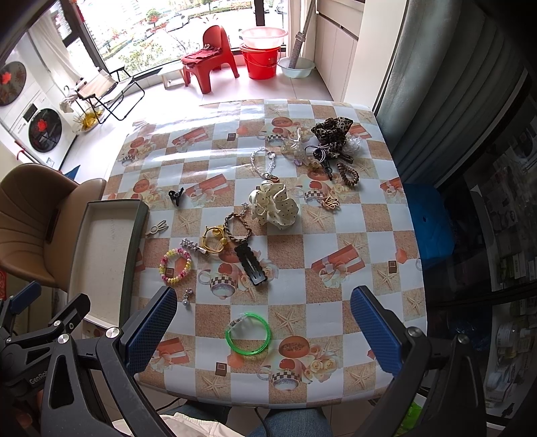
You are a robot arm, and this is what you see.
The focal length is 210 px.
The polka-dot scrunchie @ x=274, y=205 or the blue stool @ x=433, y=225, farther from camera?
The blue stool.
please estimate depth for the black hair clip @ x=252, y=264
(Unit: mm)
363 mm.
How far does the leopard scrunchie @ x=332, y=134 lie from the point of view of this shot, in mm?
415 mm.
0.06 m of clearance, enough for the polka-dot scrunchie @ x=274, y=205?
No.
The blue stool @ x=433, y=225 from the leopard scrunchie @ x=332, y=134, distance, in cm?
45.4 cm.
